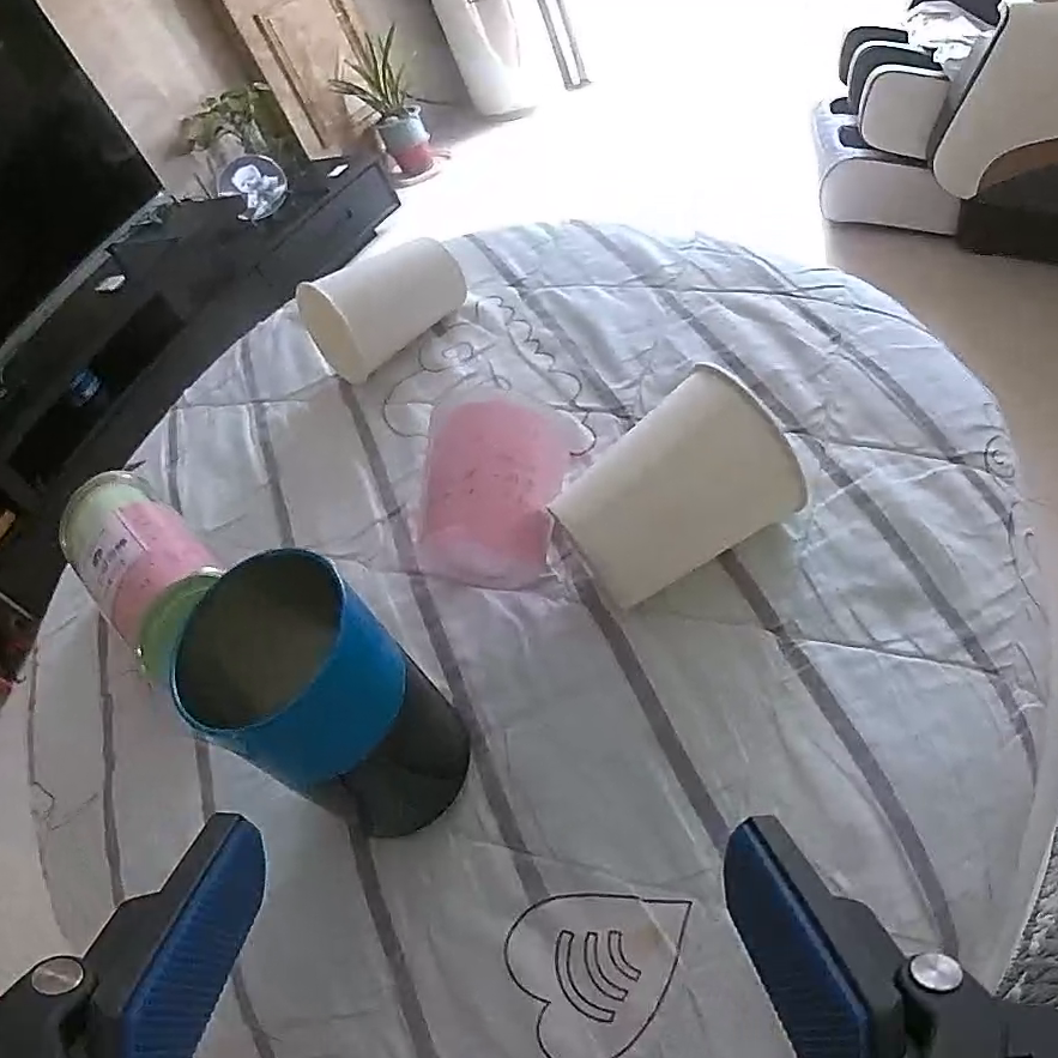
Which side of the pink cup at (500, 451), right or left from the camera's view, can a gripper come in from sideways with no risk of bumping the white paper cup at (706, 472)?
left
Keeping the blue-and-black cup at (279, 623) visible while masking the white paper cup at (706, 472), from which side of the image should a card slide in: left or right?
right
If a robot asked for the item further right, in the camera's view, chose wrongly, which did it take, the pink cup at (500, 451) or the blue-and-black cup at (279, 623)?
the blue-and-black cup
